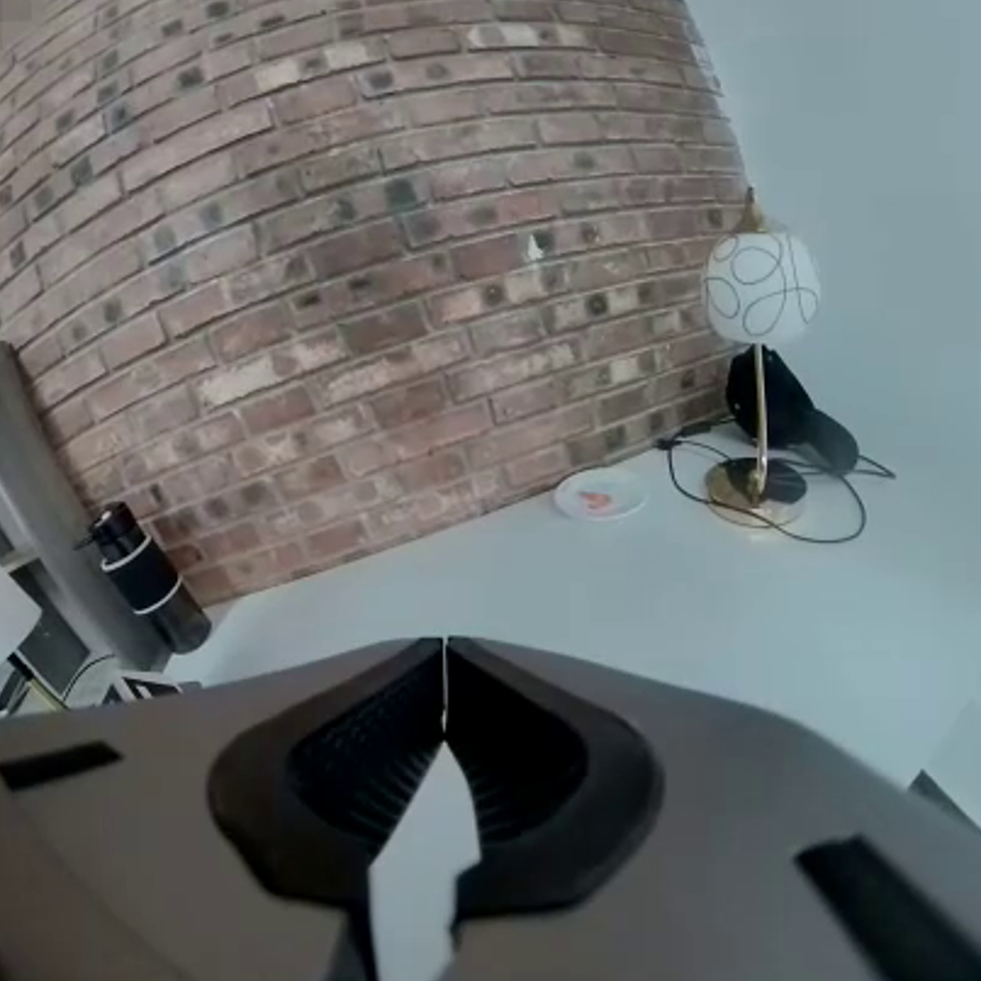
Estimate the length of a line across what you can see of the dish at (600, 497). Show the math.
True size ≈ 14.8 cm
Opposite edges: (553, 494), (643, 494)
Size in pixels = 643 − 553 = 90 px
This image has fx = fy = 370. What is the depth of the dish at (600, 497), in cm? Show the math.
Depth = focal length × true size / size in pixels = 370 × 14.8 / 90 = 60.8 cm
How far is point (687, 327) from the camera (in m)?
0.60
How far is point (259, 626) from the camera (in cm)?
51.9
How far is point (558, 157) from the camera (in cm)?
46.1
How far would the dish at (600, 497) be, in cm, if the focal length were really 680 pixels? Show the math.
Depth = focal length × true size / size in pixels = 680 × 14.8 / 90 = 111.8 cm
